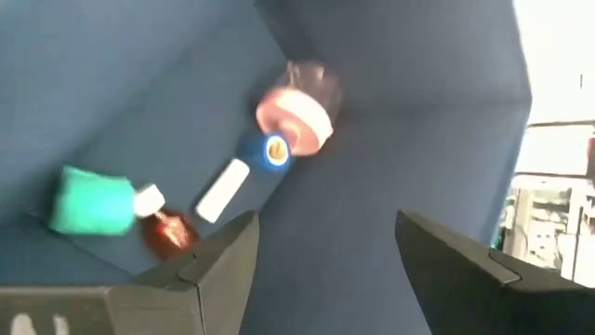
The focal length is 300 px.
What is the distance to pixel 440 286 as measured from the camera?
7.7 centimetres

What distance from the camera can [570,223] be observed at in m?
2.201

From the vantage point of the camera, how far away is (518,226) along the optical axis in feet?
7.734

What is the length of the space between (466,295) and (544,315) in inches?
0.77

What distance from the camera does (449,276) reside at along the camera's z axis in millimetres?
73

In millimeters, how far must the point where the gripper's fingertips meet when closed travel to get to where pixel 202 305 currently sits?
58

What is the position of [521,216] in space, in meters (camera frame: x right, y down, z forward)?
(1.770, 0.378, 2.367)

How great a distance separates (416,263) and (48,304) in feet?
0.280

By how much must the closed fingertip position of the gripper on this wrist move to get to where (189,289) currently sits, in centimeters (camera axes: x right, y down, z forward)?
(-3.1, 0.4, -5.4)

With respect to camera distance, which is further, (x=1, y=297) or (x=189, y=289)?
(x=189, y=289)

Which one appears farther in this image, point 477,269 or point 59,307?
point 477,269

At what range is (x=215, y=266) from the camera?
0.066 metres

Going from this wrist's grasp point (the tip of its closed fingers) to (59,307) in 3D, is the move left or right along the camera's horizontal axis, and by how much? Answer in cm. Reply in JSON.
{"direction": "left", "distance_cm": 3.9}

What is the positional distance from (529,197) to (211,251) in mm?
2957

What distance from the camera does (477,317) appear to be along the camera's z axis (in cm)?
6.4

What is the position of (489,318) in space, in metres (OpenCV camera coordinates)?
(0.039, 0.030, 0.060)

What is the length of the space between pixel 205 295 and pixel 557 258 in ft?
9.803

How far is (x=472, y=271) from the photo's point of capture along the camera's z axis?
65 millimetres

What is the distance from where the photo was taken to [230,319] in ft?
0.249

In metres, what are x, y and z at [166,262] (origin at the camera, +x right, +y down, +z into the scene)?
(-0.029, 0.021, 0.066)

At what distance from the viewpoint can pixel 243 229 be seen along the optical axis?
8.6 cm

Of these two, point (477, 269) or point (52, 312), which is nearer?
point (52, 312)

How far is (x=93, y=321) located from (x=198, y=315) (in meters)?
0.025
